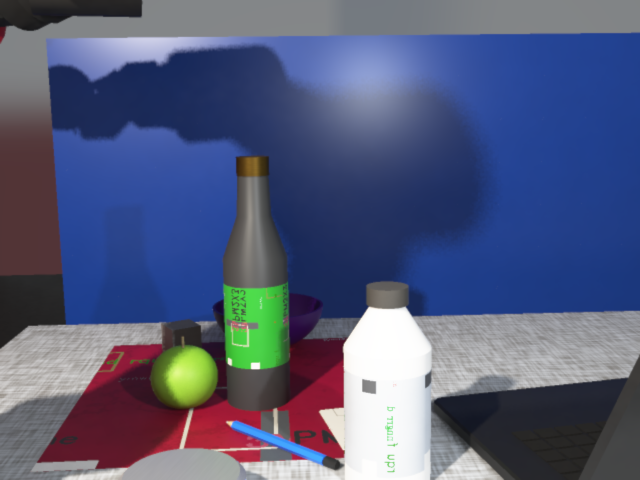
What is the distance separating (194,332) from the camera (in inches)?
33.59

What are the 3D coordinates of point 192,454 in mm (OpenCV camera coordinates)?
(-89, 149, 527)

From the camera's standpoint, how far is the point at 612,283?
122.5 centimetres

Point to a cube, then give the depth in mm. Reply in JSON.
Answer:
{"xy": [179, 330], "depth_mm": 843}

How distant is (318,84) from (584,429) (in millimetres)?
702

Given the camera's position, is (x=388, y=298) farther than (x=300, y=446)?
No

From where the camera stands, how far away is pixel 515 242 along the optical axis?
3.962 feet

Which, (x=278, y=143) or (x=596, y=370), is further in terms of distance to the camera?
(x=278, y=143)

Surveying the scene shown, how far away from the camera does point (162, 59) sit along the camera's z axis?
1139mm

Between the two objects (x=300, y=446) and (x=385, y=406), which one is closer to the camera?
(x=385, y=406)

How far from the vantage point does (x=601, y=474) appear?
443mm

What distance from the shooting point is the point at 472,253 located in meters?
1.208

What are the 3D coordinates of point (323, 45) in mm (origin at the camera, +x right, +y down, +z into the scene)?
(5, -295, 1146)

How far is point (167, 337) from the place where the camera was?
85.3 cm

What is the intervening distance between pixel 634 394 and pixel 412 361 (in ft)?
0.519

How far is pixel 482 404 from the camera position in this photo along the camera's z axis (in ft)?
2.203

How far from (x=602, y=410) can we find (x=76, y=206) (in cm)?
83.1

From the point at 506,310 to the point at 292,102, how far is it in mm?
478
